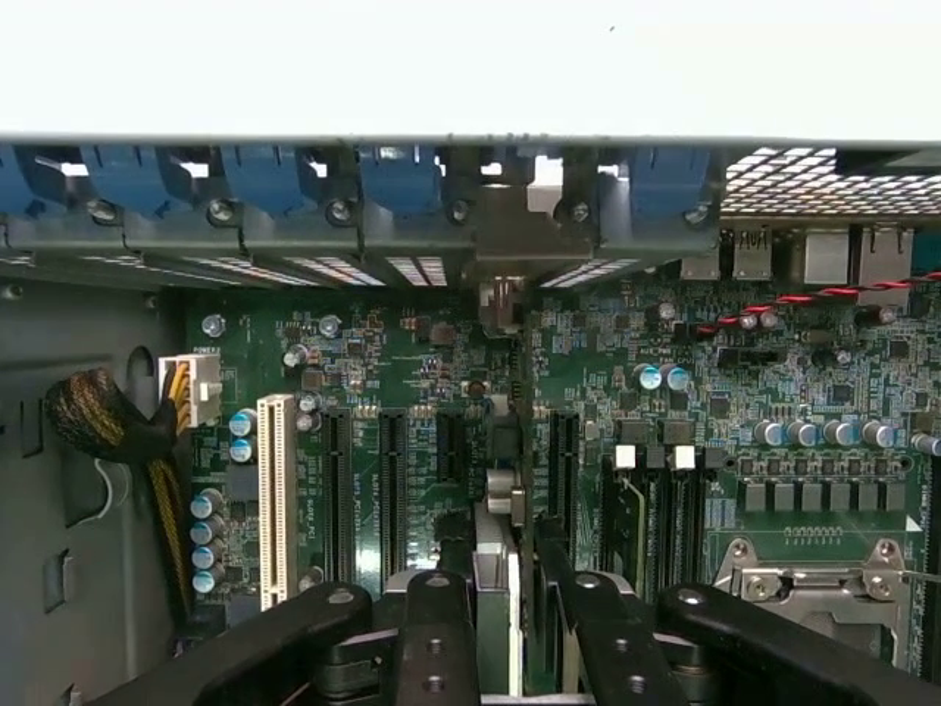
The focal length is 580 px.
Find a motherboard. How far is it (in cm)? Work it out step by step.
Position in the image: (740, 456)
Endpoints: (193, 431), (927, 480)
Span in the image = sqrt((927 - 193)^2 + (480 - 431)^2) = 736 px
Physical span ≈ 27.0 cm
Depth = focal length * physical span / span in the image = 580 * 27.0 / 736 = 21.3 cm
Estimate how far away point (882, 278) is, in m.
0.179
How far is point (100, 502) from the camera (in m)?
0.167
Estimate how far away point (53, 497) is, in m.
0.149
